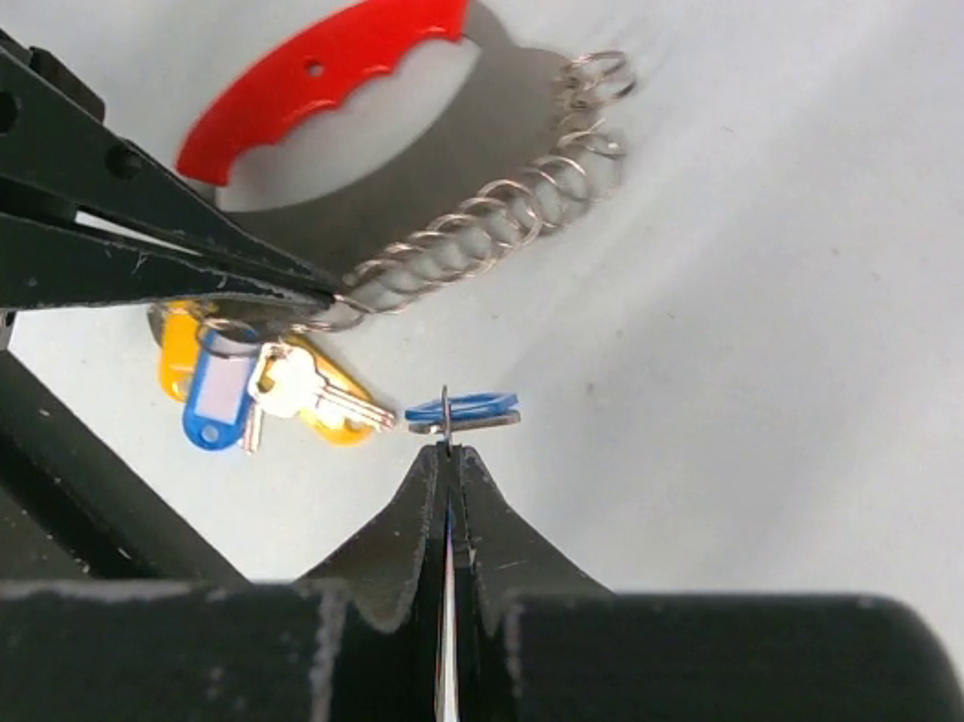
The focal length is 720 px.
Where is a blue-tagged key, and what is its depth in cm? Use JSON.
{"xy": [217, 411], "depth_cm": 25.7}
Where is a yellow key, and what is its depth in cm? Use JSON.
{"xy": [180, 332], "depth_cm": 26.1}
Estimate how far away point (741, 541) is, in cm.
23.3
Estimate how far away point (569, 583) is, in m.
0.078
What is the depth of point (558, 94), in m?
0.239
